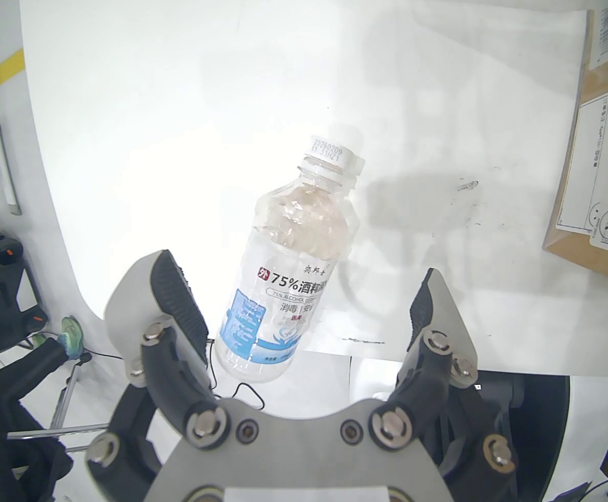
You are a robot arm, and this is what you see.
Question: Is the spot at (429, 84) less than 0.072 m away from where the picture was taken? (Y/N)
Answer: N

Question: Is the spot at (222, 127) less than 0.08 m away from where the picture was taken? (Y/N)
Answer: N

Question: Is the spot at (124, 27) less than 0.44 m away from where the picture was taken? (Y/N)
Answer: Y

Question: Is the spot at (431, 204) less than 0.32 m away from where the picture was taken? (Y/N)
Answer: Y

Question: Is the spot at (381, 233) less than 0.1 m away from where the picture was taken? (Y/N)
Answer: N

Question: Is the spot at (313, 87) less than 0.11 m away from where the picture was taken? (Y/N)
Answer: N

